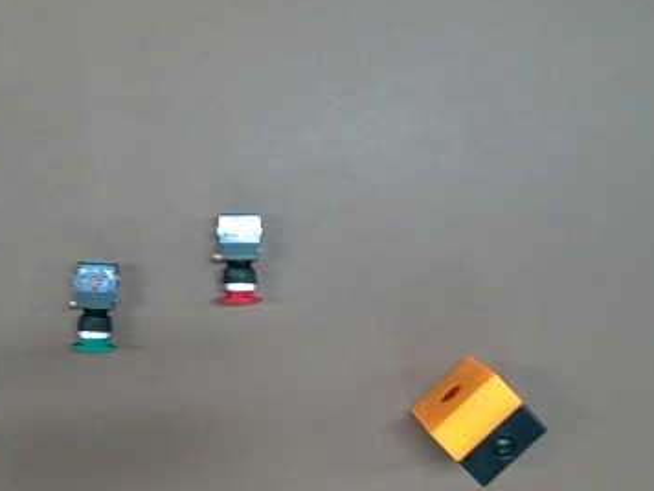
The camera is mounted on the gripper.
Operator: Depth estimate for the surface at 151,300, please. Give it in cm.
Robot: 62.3
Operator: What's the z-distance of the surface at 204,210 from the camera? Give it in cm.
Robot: 62.5
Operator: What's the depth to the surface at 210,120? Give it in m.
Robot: 0.622
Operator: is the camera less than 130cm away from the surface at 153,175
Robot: yes
